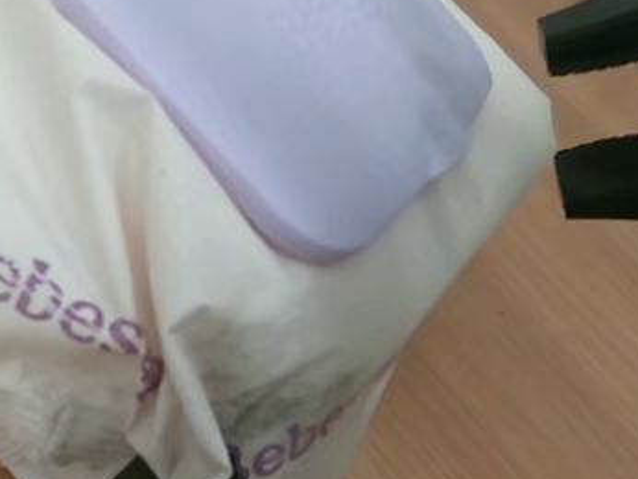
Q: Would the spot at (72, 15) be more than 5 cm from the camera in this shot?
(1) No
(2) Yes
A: (2)
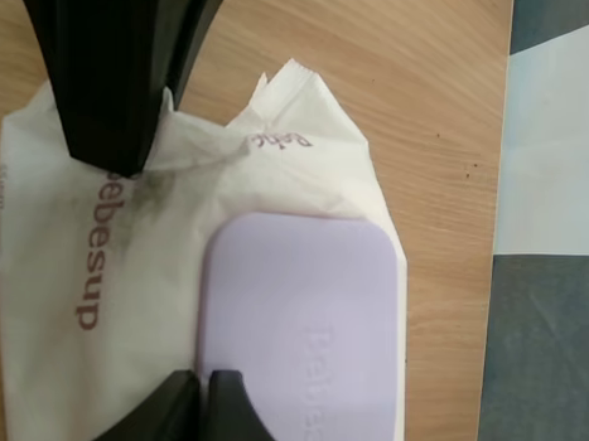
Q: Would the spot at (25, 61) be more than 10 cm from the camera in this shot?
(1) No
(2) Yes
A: (2)
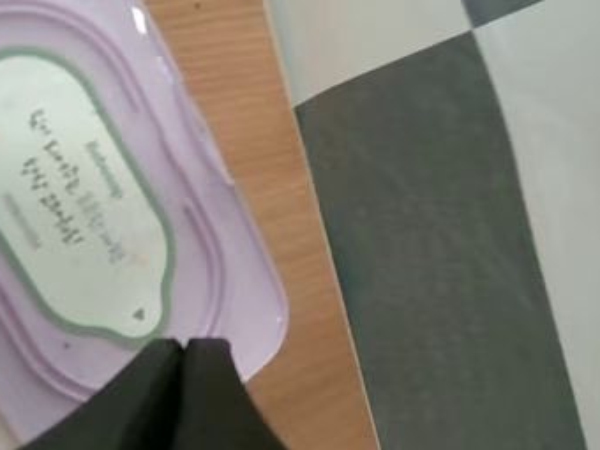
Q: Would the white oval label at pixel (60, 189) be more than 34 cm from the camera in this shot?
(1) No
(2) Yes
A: (1)
